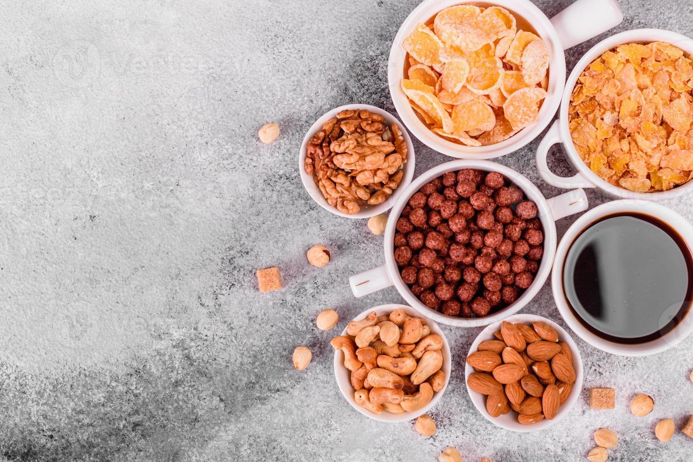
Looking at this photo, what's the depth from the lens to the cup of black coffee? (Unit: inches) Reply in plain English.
The depth is 19.3in.
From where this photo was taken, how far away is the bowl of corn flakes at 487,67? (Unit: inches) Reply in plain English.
Depth: 18.2in.
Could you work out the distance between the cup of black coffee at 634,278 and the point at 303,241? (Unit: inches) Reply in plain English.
Roughly 9.8in.
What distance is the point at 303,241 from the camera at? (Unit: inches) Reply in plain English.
Close to 20.7in.
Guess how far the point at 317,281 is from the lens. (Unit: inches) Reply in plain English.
Roughly 20.7in.
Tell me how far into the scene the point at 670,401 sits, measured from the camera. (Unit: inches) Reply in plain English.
20.8in.
